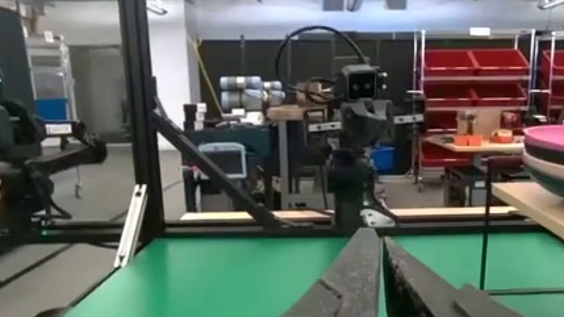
Along the camera's viewing axis, the surface at (101,200) is 4.118 m out.
When the surface at (229,304) and the surface at (208,261) are compared by camera distance, the farther is the surface at (208,261).
The real-world distance between the surface at (101,200) and the surface at (442,38) is approximately 3.472 m.
In this image, the depth of the surface at (442,38) is roughly 3.803 m.
The distance between the lens and the surface at (15,288) is 2.632 m.
